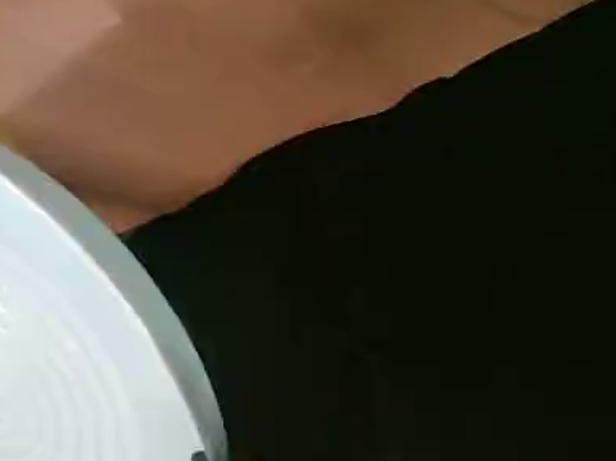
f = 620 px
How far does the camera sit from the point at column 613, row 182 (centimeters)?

64.5 centimeters.

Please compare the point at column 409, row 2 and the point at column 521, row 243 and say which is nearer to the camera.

The point at column 409, row 2.

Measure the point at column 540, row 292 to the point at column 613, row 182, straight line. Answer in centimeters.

13.1 centimeters.

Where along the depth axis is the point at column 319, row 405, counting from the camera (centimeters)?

72.2 centimeters.

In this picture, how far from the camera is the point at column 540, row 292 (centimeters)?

65.7 centimeters.

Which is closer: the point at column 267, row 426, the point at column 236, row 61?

The point at column 236, row 61.

